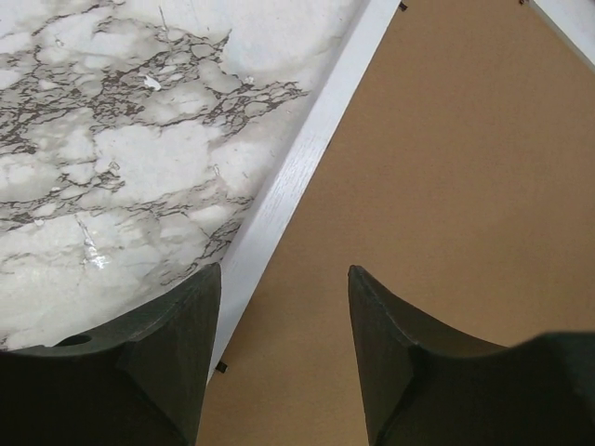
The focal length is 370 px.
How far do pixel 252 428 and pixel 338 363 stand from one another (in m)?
0.057

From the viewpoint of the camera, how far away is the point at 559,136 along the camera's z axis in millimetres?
293

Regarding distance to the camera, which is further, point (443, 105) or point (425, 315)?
point (443, 105)

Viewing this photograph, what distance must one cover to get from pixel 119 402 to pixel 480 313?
9.52 inches

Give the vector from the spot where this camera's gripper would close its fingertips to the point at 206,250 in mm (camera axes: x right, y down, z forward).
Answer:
(-45, -6, 53)

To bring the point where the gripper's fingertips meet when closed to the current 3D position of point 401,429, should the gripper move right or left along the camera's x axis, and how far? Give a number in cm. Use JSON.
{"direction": "right", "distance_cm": 2.8}

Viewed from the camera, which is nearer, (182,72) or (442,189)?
(182,72)

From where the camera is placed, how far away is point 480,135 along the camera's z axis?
25.9 centimetres

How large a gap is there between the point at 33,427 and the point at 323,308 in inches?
6.41

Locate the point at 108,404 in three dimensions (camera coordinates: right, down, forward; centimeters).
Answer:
(-3.3, 3.0, 6.2)

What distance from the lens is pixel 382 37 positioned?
23.2 centimetres

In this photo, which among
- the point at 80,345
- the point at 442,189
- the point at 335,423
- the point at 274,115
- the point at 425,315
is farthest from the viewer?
the point at 442,189

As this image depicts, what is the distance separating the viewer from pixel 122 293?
18.5 cm

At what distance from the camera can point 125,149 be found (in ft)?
0.624

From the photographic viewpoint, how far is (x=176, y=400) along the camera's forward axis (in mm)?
95

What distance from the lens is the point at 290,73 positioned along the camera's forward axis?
0.748 feet

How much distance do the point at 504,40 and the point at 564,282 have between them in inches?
7.59

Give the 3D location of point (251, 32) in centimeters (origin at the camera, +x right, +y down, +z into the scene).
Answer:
(-3.0, -11.9, 22.0)

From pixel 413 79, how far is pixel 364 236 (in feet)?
0.366

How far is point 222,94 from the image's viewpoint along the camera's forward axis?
8.31 inches

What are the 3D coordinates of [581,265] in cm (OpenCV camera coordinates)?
(22.7, 3.1, 29.1)

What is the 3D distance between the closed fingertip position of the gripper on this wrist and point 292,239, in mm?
52

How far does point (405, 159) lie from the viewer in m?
0.233

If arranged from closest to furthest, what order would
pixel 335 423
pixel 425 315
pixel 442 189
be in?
pixel 425 315 → pixel 335 423 → pixel 442 189

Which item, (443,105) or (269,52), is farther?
(443,105)

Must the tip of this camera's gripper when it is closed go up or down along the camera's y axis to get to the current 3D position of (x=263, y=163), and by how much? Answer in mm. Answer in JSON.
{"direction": "up", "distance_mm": 57}

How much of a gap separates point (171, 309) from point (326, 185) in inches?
5.22
